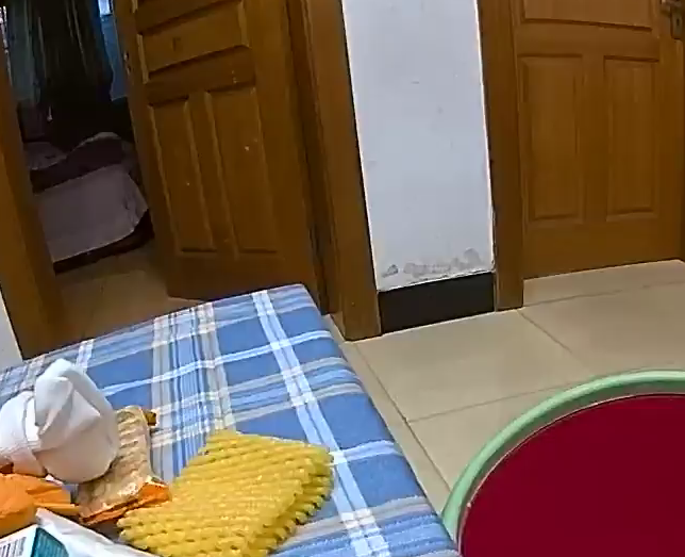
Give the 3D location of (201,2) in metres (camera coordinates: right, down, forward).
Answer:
(-0.449, -0.908, 1.938)

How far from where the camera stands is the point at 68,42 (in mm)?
3522

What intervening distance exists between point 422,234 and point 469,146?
28.1 cm

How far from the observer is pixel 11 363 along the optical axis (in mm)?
1634

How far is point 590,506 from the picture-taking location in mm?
380

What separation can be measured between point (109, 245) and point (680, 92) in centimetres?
281.6

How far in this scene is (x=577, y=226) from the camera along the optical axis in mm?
2140

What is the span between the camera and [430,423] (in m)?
1.38

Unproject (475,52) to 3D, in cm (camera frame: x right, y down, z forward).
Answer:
(33.7, -63.4, 169.4)

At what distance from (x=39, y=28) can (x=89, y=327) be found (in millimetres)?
2163

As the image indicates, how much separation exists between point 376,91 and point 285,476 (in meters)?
1.51

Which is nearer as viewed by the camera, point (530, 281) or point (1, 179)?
point (1, 179)

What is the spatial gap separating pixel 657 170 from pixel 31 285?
2032 millimetres

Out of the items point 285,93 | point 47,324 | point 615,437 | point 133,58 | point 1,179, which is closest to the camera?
point 615,437

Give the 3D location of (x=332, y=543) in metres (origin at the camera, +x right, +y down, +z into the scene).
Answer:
(-0.005, 0.108, 0.253)

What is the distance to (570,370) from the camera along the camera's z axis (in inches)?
60.28

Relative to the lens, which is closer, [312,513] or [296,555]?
[296,555]

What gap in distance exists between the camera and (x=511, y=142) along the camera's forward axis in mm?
1792

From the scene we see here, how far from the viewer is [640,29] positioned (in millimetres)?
1977

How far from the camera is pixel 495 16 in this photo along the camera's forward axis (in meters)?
1.68

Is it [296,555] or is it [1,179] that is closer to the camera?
[296,555]

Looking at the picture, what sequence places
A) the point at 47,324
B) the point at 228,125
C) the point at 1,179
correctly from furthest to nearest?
1. the point at 228,125
2. the point at 47,324
3. the point at 1,179

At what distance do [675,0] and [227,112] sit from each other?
1557 millimetres
